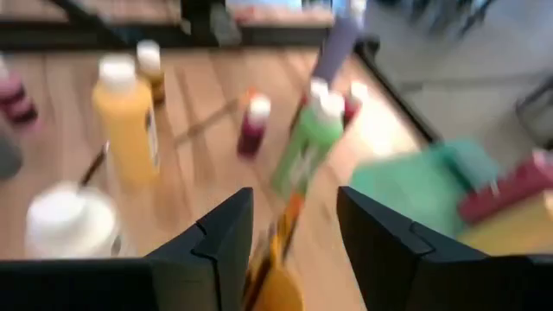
Scanning the photo from top to bottom, do you reach the white bottle near (x=72, y=215) before the white cap near (x=117, y=74)? Answer: no
To push the white bottle near (x=72, y=215) aside, should the gripper travel along the right or left part of the frame? Answer: left
Suppose the photo fades out column by column, beginning on the left. Is the white cap near (x=117, y=74) gone before the middle of the picture? Answer: yes
Flicking between left and right images of a stereo camera here, which would appear to jump less: the white bottle near (x=72, y=215) or the yellow bottle near (x=122, y=94)? Answer: the yellow bottle
